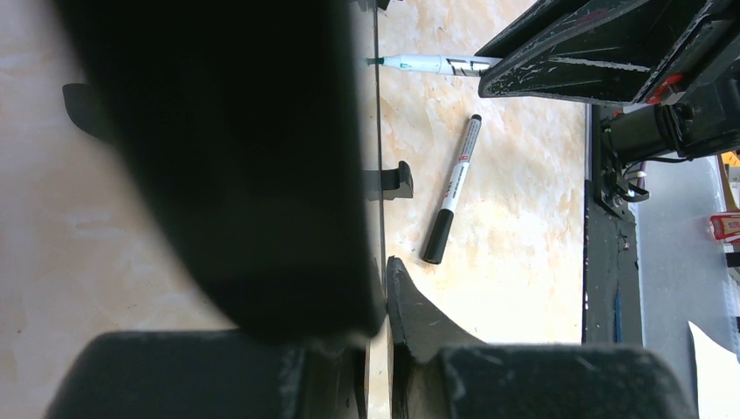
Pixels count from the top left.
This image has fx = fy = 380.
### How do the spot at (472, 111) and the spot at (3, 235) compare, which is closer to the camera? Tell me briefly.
Looks like the spot at (3, 235).

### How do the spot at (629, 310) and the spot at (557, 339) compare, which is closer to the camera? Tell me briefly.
Looks like the spot at (557, 339).

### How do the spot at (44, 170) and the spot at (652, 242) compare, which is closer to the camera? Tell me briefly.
Looks like the spot at (44, 170).

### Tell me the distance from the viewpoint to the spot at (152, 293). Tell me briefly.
Close to 15.8 centimetres.

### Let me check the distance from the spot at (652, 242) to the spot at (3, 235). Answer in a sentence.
It's about 63.3 centimetres.

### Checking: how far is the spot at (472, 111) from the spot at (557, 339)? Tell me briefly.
Best guess: 21.5 centimetres.

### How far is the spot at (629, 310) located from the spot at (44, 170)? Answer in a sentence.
I'd say 51.6 centimetres.

